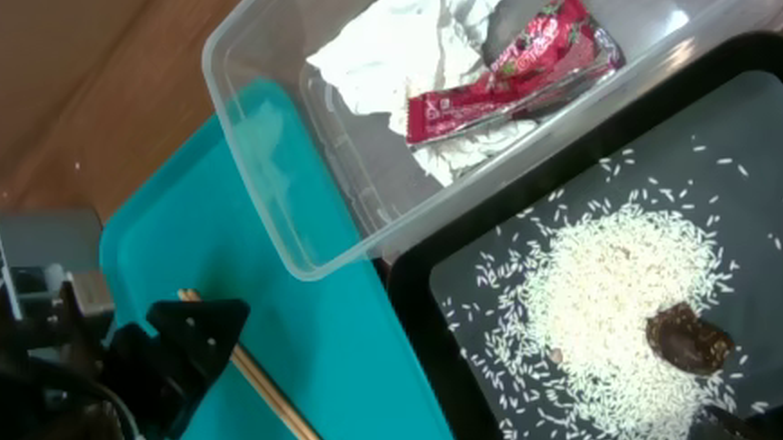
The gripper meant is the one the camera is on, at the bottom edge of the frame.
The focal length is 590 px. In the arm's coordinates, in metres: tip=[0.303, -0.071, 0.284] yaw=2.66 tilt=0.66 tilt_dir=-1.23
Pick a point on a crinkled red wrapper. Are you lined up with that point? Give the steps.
Crinkled red wrapper: at (563, 49)
Going straight down, the gripper lands at: (644, 283)
Offset right in the image ≈ -0.044 m
Offset up in the image ≈ 0.138 m
Image right, in the arm's axes = (cos(yaw), sin(yaw)) = (cos(2.66), sin(2.66)) = (-0.886, 0.463)
Image up, in the arm's axes = (-sin(yaw), cos(yaw)) = (-0.463, -0.886)
Move = offset right × image right + offset up × image up = -0.044 × (-0.886, 0.463) + 0.138 × (-0.463, -0.886) = (-0.025, -0.143) m
Goal = tip + move = (0.303, -0.071) + (-0.025, -0.143) = (0.278, -0.214) m
Distance to move = √((-0.025)² + (-0.143)²) = 0.145 m
Lined up (within 0.02 m)? 0.145 ≥ 0.02, so no
